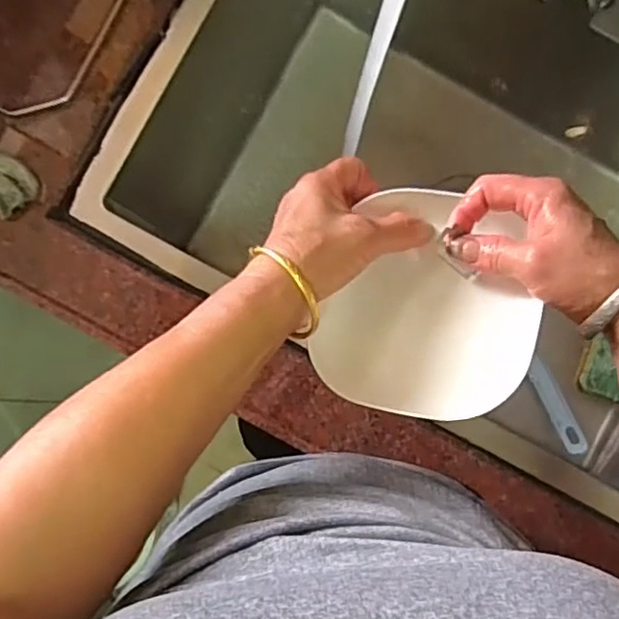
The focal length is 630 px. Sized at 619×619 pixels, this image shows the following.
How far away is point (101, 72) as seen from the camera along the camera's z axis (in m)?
0.609

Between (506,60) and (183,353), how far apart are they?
55.0 cm

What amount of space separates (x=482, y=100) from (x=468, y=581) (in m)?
0.622

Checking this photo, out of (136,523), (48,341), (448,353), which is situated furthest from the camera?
(48,341)

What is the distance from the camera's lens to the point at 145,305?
57.4cm

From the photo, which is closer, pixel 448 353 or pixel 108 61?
pixel 448 353

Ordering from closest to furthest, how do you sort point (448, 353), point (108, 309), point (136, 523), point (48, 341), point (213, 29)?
point (136, 523), point (448, 353), point (108, 309), point (213, 29), point (48, 341)

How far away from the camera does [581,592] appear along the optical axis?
8.45 inches

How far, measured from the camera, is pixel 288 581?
0.232m

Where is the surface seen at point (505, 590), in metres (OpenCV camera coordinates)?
(0.075, 0.107, 0.216)

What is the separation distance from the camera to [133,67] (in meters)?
0.614

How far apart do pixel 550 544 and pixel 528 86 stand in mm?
495

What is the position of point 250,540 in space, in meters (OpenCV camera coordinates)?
(-0.028, 0.117, 0.305)

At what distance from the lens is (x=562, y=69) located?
68.1 cm

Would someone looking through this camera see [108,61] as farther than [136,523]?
Yes

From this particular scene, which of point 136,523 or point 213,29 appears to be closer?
point 136,523

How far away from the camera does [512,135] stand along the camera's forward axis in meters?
0.736

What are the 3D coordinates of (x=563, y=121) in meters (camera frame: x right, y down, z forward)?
(0.288, -0.205, 0.704)

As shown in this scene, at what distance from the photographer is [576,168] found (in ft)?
2.306

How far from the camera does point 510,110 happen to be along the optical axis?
28.76 inches

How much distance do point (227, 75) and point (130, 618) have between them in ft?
2.126

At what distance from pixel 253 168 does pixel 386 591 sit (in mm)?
587

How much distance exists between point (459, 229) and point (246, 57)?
18.05 inches
